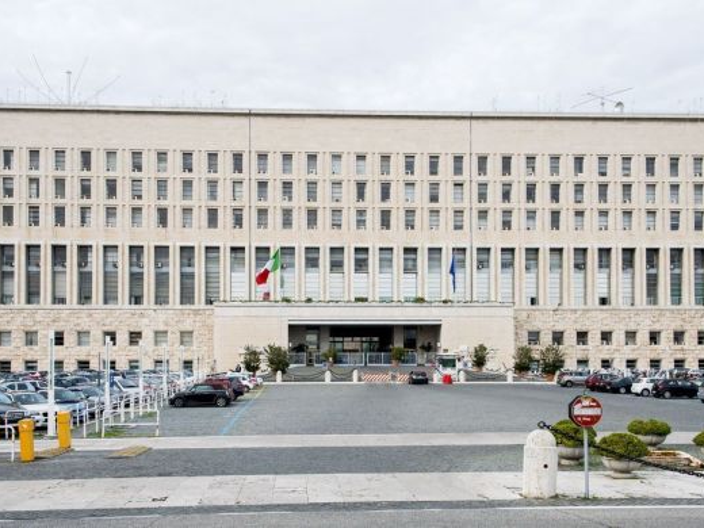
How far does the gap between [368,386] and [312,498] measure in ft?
178

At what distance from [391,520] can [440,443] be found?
12425 mm

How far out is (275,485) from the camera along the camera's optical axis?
20.0 meters

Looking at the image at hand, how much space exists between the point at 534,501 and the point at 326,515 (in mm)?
4183

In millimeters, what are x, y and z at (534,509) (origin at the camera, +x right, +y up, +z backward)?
(3332, -4500, -17237)

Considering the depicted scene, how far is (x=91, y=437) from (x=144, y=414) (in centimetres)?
969

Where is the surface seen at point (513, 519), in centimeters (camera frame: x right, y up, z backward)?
(279, -440, -1622)

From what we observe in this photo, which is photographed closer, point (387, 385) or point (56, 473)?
point (56, 473)

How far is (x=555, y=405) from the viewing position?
46.0 meters

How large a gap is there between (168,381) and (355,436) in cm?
3350

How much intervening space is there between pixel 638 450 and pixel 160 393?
36.6 metres

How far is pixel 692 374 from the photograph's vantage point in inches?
2979

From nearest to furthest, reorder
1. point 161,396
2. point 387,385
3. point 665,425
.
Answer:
point 665,425, point 161,396, point 387,385

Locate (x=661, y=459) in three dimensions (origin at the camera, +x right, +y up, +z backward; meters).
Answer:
(7.50, -4.75, -22.87)

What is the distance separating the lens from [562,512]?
16.9 meters

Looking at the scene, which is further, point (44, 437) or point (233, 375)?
point (233, 375)

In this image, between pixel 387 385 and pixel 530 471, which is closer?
pixel 530 471

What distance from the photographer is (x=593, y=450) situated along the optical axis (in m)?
24.2

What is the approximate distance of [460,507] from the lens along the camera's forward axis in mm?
17490

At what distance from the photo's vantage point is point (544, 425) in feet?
62.8

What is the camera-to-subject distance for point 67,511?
17259mm

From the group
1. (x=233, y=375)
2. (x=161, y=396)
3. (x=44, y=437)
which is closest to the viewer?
(x=44, y=437)

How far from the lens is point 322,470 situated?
22322 millimetres
